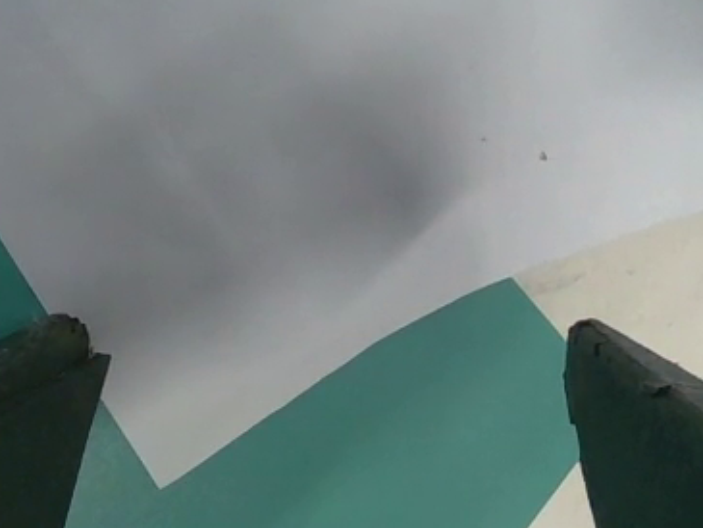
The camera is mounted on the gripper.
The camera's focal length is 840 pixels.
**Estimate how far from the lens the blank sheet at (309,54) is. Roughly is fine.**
~15 cm

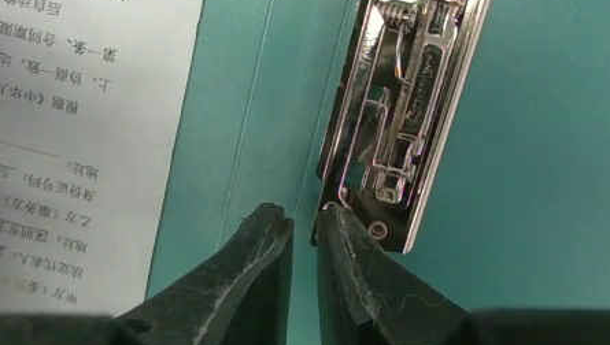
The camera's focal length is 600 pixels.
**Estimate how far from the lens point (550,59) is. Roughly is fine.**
~16 cm

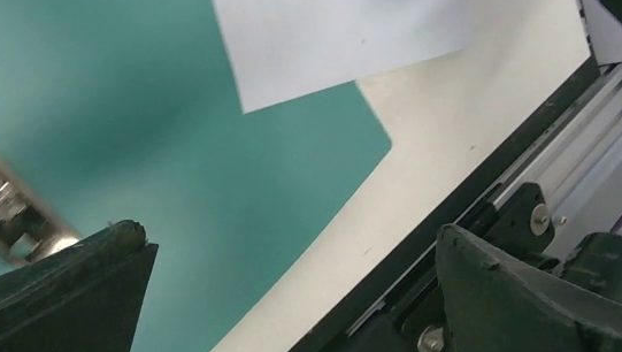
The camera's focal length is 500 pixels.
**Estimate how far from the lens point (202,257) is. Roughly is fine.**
~30 cm

